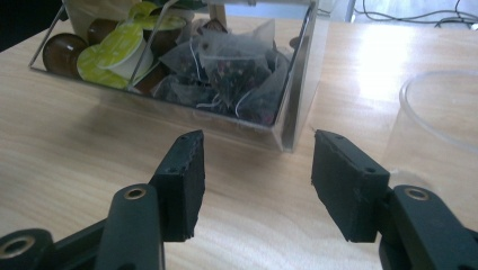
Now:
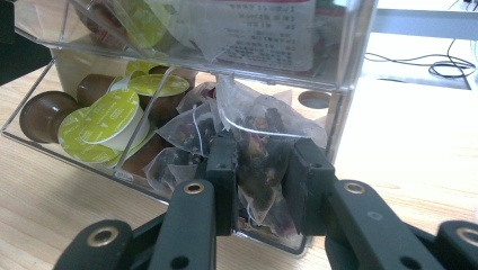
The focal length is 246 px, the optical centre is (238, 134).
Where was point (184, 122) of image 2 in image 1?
[183, 51]
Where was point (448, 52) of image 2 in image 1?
[456, 7]
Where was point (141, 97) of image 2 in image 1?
[144, 31]
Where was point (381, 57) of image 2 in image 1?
[386, 16]
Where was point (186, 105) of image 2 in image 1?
[184, 38]
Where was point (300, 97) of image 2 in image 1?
[290, 42]
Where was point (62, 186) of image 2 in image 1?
[82, 121]
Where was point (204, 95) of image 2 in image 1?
[199, 29]
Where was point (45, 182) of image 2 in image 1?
[67, 119]
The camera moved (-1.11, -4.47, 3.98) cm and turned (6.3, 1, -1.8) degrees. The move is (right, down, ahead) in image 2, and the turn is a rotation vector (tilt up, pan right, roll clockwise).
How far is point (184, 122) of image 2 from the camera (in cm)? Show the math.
Same point in image 1: (183, 51)
Lens distortion: small
With the camera's turn undone = (183, 51) rotated by (-6.3, -1, 1.8) degrees = (182, 78)
Disparity in y = 78 − 122 = -44 px
Pixels from centre = 78 − 134 = -56 px
Depth = (focal length × move down − pixels from centre × move ahead) ÷ disparity = (246 × (-4.47) − (-56) × 3.98) ÷ (-44) = (-1099.62 − (-222.88)) ÷ (-44) = -876.74 ÷ (-44) = 19.9 cm
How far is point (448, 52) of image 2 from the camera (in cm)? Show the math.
Same point in image 1: (456, 7)
Lens distortion: small
With the camera's turn undone = (456, 7) rotated by (-6.3, -1, 1.8) degrees = (442, 47)
Disparity in x = 442 − 448 = -6 px, too small to triangulate
Estimated depth ≈ 175.9 cm
